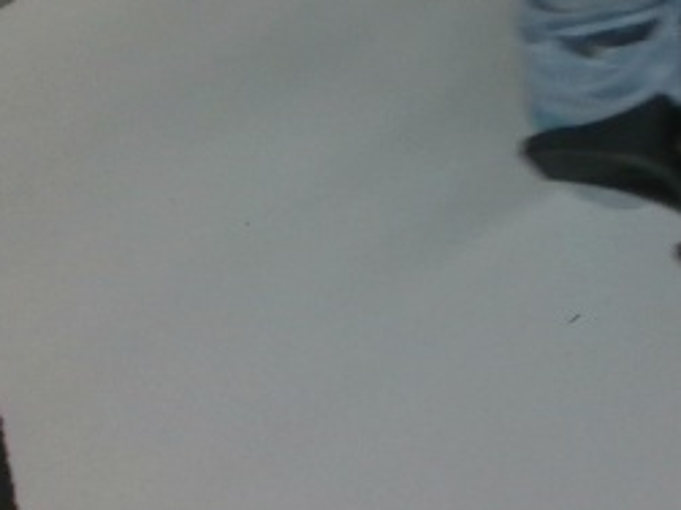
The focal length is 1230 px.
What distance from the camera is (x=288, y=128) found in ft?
1.871

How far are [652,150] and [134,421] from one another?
24.2 cm

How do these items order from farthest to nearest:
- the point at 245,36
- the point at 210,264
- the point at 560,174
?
the point at 245,36 → the point at 210,264 → the point at 560,174

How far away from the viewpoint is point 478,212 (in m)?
0.538

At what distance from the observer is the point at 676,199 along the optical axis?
15.96 inches

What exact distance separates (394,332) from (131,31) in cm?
20.9

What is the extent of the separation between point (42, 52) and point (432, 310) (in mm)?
237

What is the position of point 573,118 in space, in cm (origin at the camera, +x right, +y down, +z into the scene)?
(7.8, -4.6, 40.3)

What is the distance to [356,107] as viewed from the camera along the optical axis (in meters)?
0.571

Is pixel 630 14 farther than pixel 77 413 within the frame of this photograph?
No

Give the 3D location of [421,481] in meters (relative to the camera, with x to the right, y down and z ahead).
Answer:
(0.032, 0.089, 0.489)

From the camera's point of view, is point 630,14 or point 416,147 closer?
point 630,14

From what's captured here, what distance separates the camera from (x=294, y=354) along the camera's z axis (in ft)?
1.702

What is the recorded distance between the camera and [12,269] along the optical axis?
0.552 meters

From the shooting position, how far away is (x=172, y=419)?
0.513m

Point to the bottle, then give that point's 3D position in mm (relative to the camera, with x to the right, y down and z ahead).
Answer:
(595,4), at (79, -78, 371)

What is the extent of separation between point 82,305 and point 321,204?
4.33 inches

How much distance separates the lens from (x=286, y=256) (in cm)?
53.9
